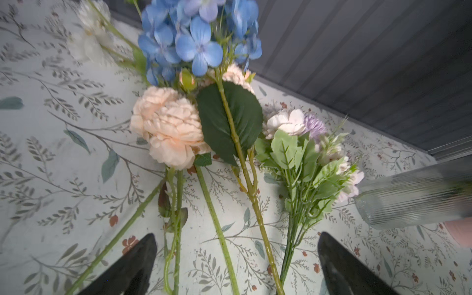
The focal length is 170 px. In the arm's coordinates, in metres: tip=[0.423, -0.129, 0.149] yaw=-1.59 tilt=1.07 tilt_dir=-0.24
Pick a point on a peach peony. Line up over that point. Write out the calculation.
Peach peony: pixel (169, 128)
Going straight down, the gripper lands at: (195, 248)
Offset right in the image ~ -0.053 m
Offset up in the image ~ 0.090 m
Image right, in the arm's axes = (cos(yaw), sin(yaw)) = (cos(-1.59), sin(-1.59)) = (-0.019, -1.000)
Image up, in the arm's axes = (-sin(yaw), cos(yaw)) = (1.000, -0.019)
Move = offset right * image right + offset up * image up = -0.053 * (-0.019, -1.000) + 0.090 * (1.000, -0.019) = (0.091, 0.051) m
New position = tip + move = (0.423, -0.129) + (0.091, 0.051) = (0.514, -0.078) m
Distance to move = sqrt(0.091**2 + 0.051**2) = 0.104 m
Lined up already (within 0.02 m)? 0.104 >= 0.02, so no
